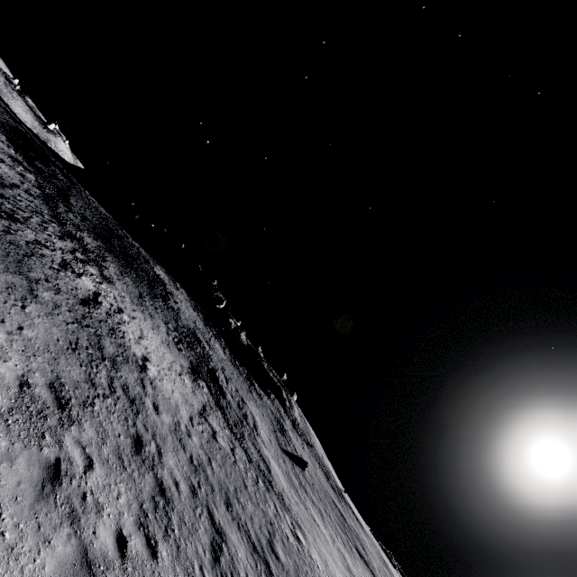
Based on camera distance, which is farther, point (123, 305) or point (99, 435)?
point (123, 305)

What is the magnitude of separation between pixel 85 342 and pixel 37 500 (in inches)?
300

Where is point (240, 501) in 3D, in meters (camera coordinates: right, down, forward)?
(-2.33, 10.31, 13.95)

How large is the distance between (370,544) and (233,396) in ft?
137

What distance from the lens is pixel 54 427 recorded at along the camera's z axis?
6.55 m

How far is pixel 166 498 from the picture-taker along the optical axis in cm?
857

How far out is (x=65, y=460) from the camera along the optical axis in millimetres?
6129

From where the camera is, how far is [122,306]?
65.8 feet

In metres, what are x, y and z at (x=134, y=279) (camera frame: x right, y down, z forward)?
(-16.11, -0.99, 30.23)

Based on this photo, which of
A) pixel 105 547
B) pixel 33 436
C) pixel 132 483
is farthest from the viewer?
pixel 132 483

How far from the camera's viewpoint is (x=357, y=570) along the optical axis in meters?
29.5

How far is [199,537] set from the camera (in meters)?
8.62

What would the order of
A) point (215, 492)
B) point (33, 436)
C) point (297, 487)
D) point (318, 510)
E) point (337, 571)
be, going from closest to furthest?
point (33, 436)
point (215, 492)
point (337, 571)
point (297, 487)
point (318, 510)

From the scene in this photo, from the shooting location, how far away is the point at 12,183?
1870 cm

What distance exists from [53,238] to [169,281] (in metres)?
31.3

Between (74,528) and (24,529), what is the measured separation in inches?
39.9

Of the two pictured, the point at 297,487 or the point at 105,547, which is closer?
the point at 105,547

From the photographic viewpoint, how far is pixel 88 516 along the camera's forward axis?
5.61 meters

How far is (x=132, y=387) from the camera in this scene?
490 inches

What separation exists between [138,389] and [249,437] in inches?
678

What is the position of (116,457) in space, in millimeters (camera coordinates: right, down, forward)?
(-4681, 4607, 7863)

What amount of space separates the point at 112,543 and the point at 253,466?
57.2 ft

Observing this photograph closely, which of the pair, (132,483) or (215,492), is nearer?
(132,483)
